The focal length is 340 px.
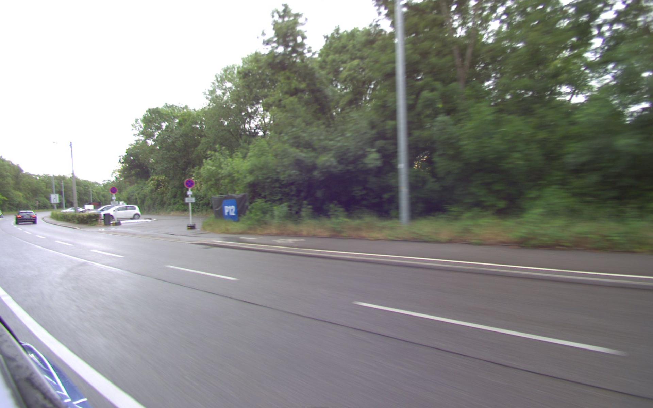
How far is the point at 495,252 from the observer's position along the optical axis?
28.7 ft

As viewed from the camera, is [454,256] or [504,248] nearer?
[454,256]

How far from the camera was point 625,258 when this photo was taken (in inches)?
291

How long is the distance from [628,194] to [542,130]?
2.99 meters

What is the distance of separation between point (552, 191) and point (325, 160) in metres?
7.80

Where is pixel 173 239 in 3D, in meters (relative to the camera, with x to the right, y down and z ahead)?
(-7.68, 1.83, 17.61)

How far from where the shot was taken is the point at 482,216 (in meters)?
12.3

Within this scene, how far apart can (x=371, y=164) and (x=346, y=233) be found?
2.88m

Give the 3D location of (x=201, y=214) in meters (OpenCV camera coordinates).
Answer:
(-14.72, 1.40, 41.64)

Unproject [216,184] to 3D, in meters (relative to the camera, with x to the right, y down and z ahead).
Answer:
(-7.39, -1.29, 23.89)

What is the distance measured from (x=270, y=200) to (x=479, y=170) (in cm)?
1077

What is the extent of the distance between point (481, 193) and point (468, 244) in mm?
2438

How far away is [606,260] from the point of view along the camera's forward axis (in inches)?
287

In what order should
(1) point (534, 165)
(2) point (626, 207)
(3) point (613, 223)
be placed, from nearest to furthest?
(3) point (613, 223)
(2) point (626, 207)
(1) point (534, 165)

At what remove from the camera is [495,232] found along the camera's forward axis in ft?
32.2

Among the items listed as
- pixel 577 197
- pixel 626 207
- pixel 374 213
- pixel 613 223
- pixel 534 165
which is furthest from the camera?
pixel 374 213

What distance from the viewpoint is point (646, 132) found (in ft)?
27.4

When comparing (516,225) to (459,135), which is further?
(459,135)

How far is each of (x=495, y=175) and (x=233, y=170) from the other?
1524cm

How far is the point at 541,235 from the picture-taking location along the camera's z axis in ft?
29.8

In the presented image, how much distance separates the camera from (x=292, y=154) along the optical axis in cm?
1399

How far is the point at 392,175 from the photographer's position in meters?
13.6

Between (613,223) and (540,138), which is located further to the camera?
(540,138)
